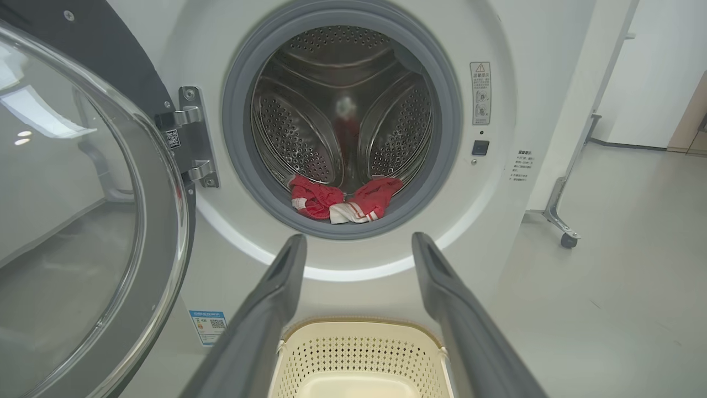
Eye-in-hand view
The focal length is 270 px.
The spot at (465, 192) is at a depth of 42.3cm.
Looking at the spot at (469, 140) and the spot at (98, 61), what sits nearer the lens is the spot at (98, 61).
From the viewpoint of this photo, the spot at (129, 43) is 24.5cm away.
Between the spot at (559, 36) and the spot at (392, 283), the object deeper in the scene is the spot at (392, 283).
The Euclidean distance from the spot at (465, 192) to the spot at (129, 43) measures 44.8cm.
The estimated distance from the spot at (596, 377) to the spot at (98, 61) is 114.8cm.
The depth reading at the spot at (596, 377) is 69.4cm.
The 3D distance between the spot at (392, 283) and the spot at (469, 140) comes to 27.5cm.
